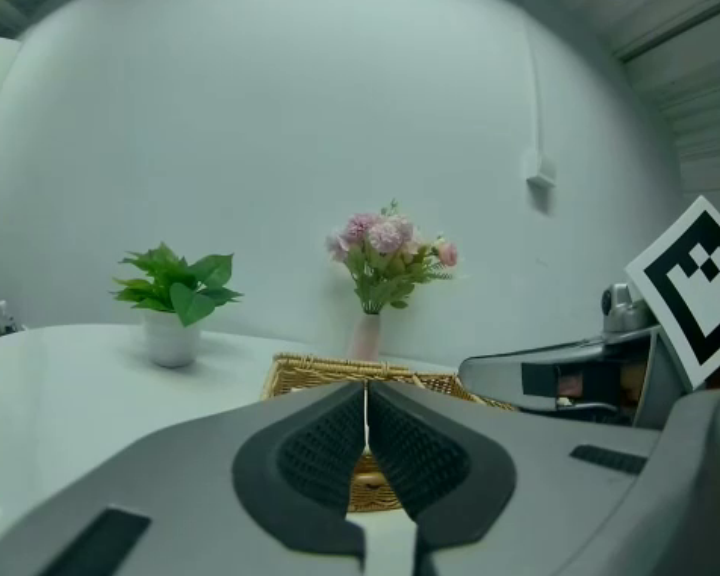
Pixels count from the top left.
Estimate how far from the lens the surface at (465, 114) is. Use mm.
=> 501 mm
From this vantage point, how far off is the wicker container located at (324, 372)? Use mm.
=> 276 mm
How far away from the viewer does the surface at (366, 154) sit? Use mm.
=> 489 mm
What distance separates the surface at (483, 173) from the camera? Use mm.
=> 532 mm
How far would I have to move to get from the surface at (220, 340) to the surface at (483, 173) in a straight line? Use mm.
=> 772 mm
